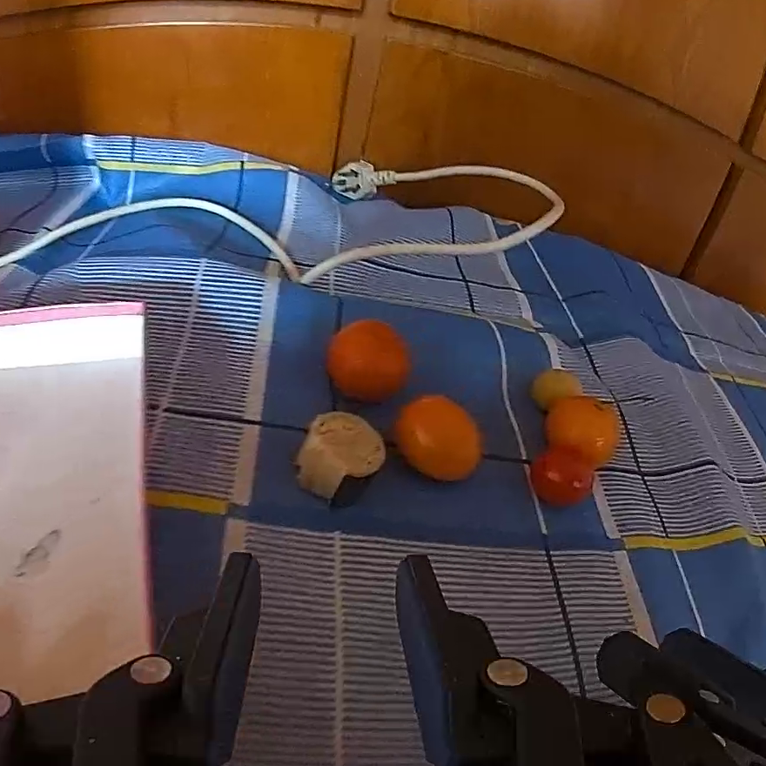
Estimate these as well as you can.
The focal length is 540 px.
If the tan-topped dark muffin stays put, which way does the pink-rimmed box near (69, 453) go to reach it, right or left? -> Right
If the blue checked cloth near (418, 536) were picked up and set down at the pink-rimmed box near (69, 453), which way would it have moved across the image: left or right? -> Left
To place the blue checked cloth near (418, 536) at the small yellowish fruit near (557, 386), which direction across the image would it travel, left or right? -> Right
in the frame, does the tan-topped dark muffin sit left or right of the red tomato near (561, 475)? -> Left
